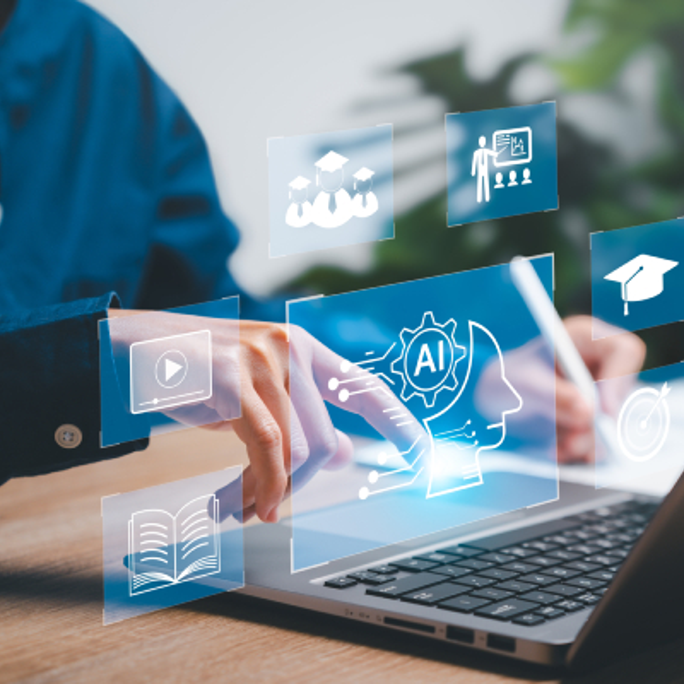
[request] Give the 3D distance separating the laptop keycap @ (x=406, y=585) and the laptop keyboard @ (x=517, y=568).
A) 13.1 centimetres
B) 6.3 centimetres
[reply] B
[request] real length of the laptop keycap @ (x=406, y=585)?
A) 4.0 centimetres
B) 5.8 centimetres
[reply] A
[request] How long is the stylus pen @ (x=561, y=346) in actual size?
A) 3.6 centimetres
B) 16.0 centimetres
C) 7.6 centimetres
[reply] B
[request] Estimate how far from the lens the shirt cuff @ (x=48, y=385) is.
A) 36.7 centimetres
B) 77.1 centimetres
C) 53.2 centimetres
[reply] B
